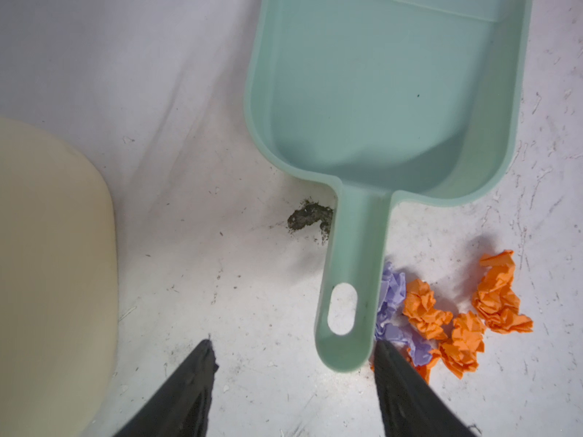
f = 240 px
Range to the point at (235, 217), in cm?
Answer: 15.9 centimeters
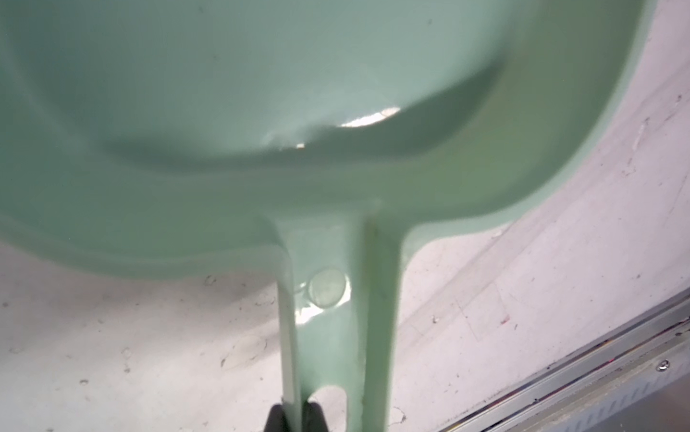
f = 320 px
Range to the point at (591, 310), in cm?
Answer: 20.1 centimeters
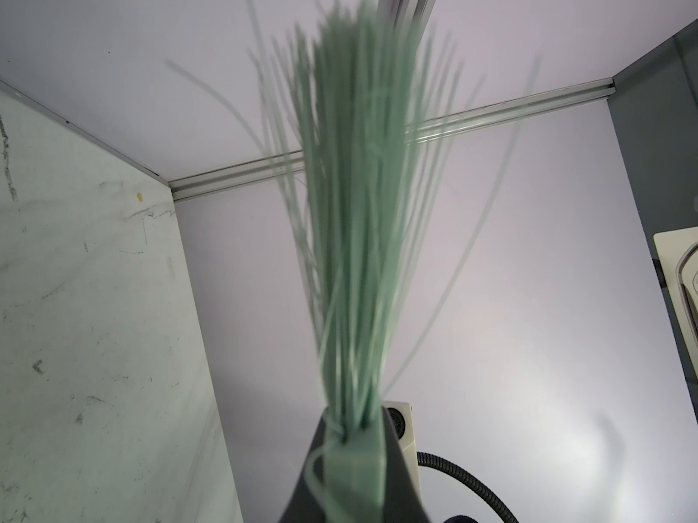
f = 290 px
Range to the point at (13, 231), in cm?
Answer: 24.3 centimeters
